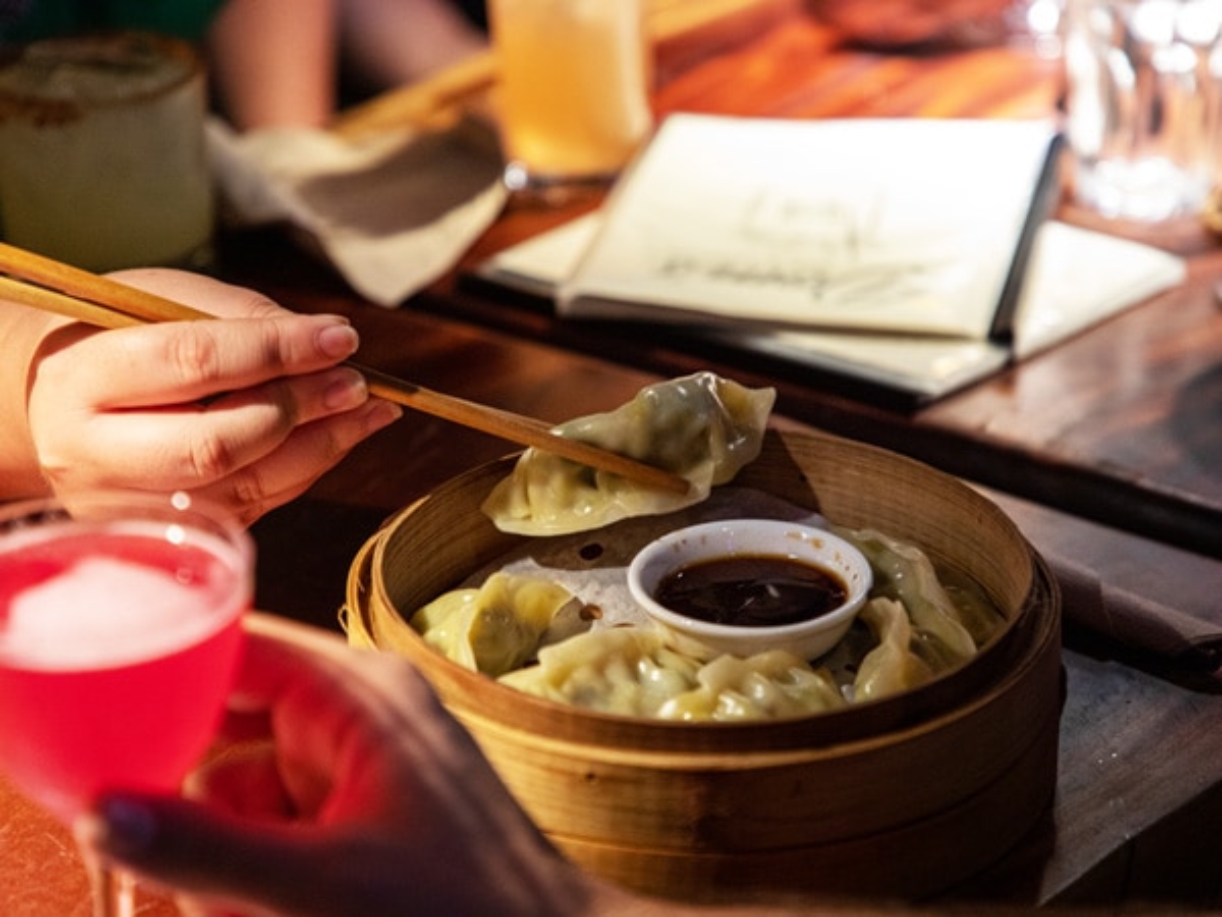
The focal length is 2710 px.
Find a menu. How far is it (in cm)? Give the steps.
Position in the image: (844, 249)
Opposite edges: (495, 255), (1180, 261)
Size in pixels = √((1180 − 495)² + (261 − 255)²) = 685 px
Actual size ≈ 28.0 cm
Depth = focal length × actual size / size in pixels = 2710 × 28.0 / 685 = 110.8 cm
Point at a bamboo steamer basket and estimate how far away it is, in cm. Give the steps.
Position in the image: (766, 773)
Opposite edges: (351, 638), (1053, 736)
Size in pixels = √((1053 − 351)² + (736 − 638)²) = 709 px
Actual size ≈ 17.7 cm
Depth = focal length × actual size / size in pixels = 2710 × 17.7 / 709 = 67.7 cm
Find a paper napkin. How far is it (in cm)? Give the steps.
Position in the image: (367, 196)
Opposite edges: (214, 176), (497, 212)
Size in pixels = √((497 − 214)² + (212 − 176)²) = 285 px
Actual size ≈ 12.9 cm
Depth = focal length × actual size / size in pixels = 2710 × 12.9 / 285 = 122.7 cm
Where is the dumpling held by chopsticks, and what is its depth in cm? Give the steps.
Position in the image: (646, 435)
Opposite edges: (491, 518), (774, 398)
Size in pixels = √((774 − 491)² + (518 − 398)²) = 307 px
Actual size ≈ 9.0 cm
Depth = focal length × actual size / size in pixels = 2710 × 9.0 / 307 = 79.4 cm
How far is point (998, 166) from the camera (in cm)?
115.8
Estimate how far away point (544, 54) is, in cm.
126.0
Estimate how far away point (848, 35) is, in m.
1.452
